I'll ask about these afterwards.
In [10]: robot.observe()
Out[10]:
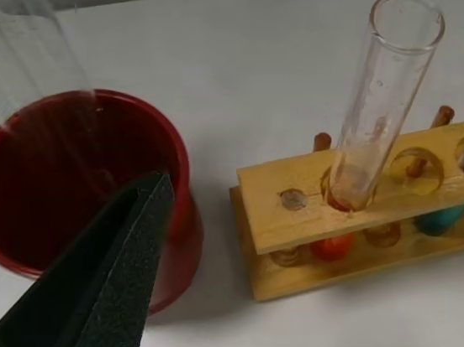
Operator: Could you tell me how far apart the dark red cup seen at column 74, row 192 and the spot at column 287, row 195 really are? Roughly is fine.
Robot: 0.10 m
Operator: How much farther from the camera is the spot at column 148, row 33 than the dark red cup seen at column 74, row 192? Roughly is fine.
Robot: 0.11 m
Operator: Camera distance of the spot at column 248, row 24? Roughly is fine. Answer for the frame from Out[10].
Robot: 0.37 m
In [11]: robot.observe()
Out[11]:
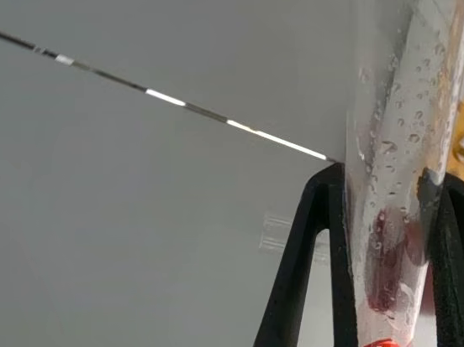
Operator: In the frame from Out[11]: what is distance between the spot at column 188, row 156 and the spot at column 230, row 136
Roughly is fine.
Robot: 0.04 m
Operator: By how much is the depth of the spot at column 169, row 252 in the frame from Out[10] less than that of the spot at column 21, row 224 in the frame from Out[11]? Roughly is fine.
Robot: 0.24 m
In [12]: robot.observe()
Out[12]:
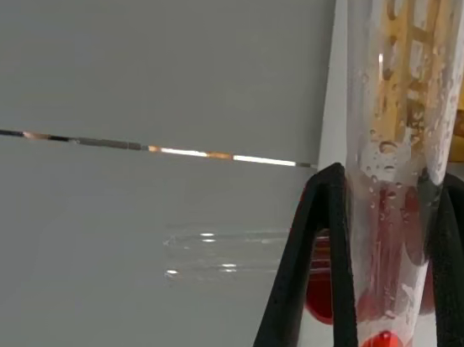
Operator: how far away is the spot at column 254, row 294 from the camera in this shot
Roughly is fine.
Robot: 0.48 m
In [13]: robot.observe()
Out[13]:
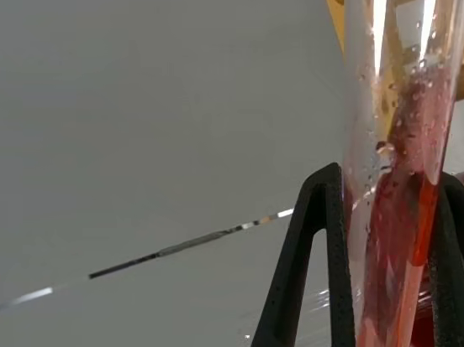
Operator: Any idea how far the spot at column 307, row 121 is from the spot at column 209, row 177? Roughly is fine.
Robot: 0.09 m
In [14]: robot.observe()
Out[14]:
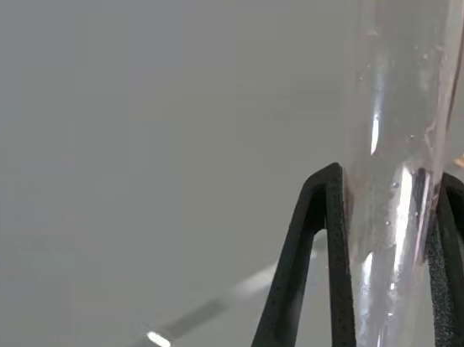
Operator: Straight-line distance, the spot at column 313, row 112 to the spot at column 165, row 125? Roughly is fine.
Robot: 0.13 m
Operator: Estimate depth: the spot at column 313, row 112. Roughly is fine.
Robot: 0.45 m
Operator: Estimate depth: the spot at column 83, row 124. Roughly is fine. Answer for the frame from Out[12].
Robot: 0.43 m
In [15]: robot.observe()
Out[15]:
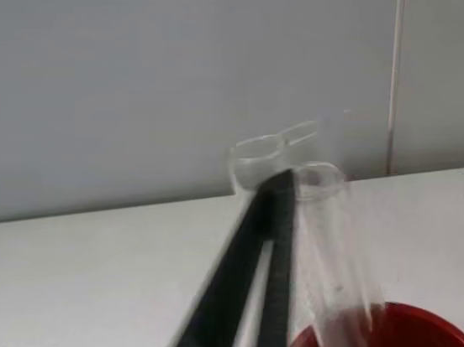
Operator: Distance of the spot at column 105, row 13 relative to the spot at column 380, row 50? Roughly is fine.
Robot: 0.14 m
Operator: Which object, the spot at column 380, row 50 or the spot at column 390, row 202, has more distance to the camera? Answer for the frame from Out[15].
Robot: The spot at column 390, row 202
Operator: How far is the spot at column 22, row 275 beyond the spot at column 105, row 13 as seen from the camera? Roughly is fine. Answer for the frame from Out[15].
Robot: 0.07 m
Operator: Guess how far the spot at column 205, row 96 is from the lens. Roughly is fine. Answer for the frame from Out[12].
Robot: 0.46 m
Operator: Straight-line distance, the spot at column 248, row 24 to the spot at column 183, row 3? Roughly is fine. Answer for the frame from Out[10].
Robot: 0.05 m
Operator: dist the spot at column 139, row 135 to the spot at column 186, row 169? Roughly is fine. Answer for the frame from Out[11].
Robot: 0.05 m
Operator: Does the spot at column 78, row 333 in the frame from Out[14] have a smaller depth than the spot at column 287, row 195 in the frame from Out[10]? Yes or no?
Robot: No
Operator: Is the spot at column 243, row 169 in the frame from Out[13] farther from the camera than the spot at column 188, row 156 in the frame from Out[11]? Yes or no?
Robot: No
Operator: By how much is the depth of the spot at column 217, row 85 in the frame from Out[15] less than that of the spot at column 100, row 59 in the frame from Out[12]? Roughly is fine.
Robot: 0.12 m
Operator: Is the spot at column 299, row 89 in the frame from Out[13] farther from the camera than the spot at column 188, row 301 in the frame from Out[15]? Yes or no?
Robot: Yes
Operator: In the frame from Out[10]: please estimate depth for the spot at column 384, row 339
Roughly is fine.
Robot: 0.27 m
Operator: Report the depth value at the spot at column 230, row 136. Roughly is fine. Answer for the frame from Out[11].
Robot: 0.53 m
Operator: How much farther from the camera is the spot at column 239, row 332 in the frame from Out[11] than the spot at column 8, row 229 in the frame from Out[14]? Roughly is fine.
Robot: 0.09 m
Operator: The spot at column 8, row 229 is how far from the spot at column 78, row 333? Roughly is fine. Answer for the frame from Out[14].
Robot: 0.11 m
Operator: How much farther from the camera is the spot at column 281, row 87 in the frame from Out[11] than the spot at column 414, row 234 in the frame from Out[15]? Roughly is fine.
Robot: 0.22 m
